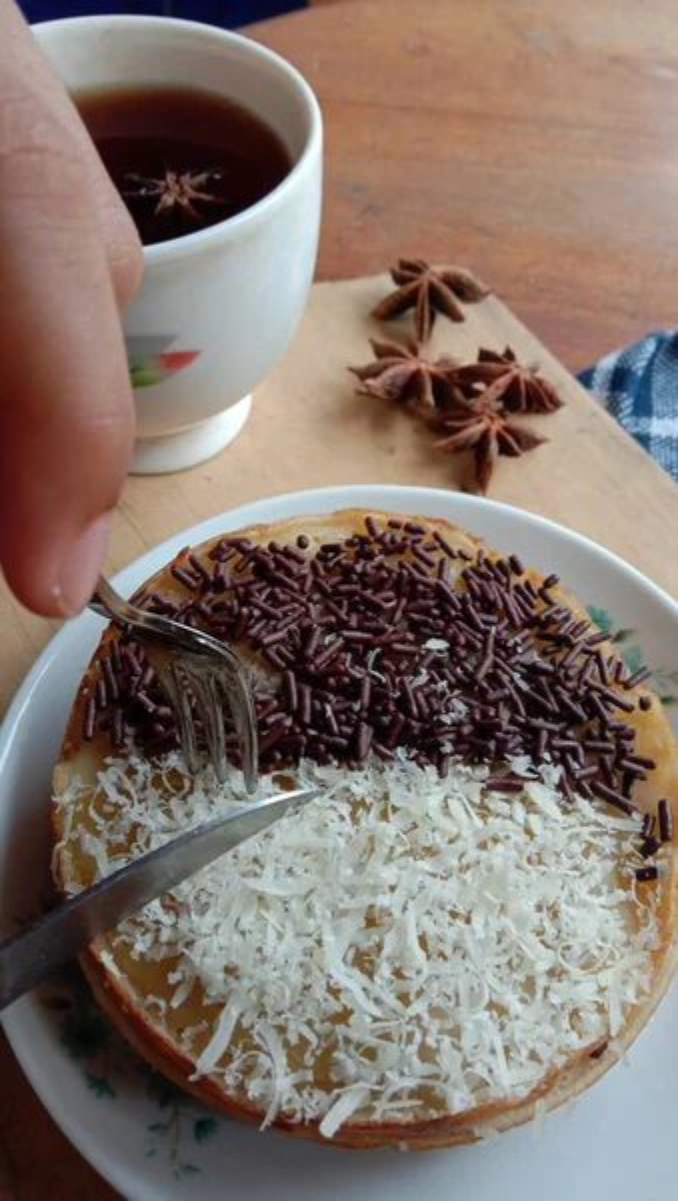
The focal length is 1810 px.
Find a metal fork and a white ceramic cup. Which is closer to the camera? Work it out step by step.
Metal fork: pixel (193, 679), depth ≈ 35.0 cm
White ceramic cup: pixel (219, 265), depth ≈ 39.2 cm
Depths: 35.0 < 39.2
Closer: metal fork
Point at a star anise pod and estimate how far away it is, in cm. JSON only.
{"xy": [429, 293], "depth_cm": 49.5}
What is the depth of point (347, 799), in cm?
35.4
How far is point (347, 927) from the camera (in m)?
0.340
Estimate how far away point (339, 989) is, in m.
0.336
